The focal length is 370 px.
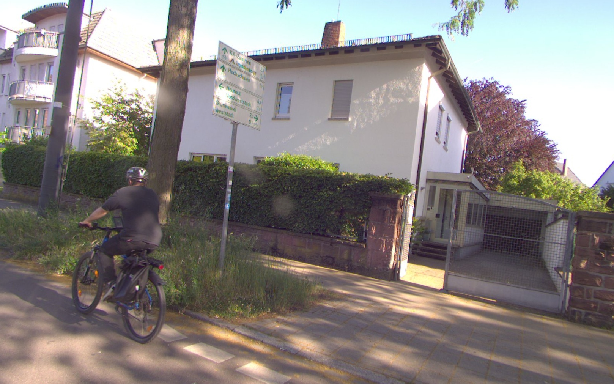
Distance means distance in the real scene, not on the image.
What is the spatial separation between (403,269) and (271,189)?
3.68 meters

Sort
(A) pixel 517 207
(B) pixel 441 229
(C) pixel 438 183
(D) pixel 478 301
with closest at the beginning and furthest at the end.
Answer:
(D) pixel 478 301 → (C) pixel 438 183 → (B) pixel 441 229 → (A) pixel 517 207

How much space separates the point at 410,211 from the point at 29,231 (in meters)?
8.08

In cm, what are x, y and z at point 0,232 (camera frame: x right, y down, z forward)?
(-664, 86, 847)

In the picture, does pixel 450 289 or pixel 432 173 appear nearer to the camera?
pixel 450 289

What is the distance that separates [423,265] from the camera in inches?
432

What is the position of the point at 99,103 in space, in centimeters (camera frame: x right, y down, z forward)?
(-1138, -462, 2146)

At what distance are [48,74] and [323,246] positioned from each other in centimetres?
2463

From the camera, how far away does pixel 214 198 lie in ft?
34.3

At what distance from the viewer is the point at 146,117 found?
22804 millimetres

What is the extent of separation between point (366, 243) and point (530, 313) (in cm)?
347

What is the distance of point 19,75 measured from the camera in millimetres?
26576

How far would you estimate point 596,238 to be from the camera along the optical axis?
5928 millimetres

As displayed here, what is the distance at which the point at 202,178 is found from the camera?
10.7 meters

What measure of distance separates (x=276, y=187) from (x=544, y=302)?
613cm

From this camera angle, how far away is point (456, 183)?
1396cm

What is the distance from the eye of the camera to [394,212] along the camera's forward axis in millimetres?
7767

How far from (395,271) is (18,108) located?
28.8 meters

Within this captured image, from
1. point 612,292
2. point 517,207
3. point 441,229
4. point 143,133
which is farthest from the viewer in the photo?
point 143,133

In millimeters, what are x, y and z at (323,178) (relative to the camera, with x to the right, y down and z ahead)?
(386, -285, 8734)

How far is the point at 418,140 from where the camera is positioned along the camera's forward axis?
13.1m

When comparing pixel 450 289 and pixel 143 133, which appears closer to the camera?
pixel 450 289

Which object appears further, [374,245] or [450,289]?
[374,245]
